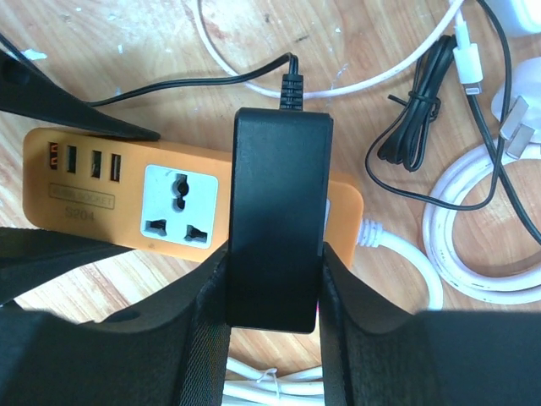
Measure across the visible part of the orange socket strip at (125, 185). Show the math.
True span: about 4.8 cm
Edge pixels: (115, 244), (134, 142)
Span in the image = sqrt((134 - 115)^2 + (244 - 142)^2) = 104 px
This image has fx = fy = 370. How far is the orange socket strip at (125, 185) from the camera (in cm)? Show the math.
Distance from the camera = focal length * true span / span in the image = 370 * 4.8 / 104 = 17.1 cm
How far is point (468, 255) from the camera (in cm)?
20.8
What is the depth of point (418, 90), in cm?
16.7
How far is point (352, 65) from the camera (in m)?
0.175
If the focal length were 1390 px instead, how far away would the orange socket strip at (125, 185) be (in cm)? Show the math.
Distance from the camera = focal length * true span / span in the image = 1390 * 4.8 / 104 = 64.2 cm
